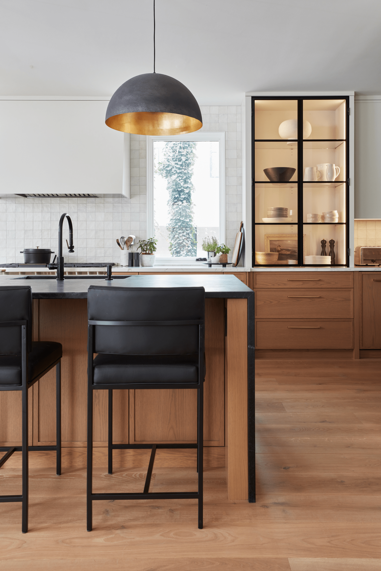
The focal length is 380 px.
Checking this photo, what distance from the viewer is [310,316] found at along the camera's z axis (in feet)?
12.1

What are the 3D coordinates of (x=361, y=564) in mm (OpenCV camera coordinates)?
(539, 878, 1197)

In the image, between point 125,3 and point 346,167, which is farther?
point 346,167

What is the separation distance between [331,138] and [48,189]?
294 cm

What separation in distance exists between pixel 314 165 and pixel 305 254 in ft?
3.04

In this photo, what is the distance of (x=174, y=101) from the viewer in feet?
5.56

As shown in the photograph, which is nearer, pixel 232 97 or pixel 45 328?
pixel 45 328

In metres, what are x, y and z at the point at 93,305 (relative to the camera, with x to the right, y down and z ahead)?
(-0.33, 0.07, 1.29)

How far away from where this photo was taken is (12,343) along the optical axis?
1343 mm

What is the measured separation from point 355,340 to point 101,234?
291 centimetres

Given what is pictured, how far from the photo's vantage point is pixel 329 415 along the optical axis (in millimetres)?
2352

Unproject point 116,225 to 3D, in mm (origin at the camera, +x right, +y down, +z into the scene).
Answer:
(-841, -682, 4305)

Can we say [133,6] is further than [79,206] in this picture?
No

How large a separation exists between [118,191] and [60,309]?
2282mm

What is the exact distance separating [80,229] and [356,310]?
304 cm

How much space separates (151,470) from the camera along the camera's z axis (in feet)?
5.24

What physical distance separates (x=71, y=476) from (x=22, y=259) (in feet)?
10.3

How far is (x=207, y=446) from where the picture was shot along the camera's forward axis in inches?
74.0

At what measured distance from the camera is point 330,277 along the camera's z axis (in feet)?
12.2

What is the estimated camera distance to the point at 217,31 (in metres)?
2.81

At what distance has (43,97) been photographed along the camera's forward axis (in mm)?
3869

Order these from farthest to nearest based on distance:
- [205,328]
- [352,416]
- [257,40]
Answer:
[257,40] → [352,416] → [205,328]

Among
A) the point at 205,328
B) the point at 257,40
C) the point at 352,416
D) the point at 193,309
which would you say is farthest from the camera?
the point at 257,40
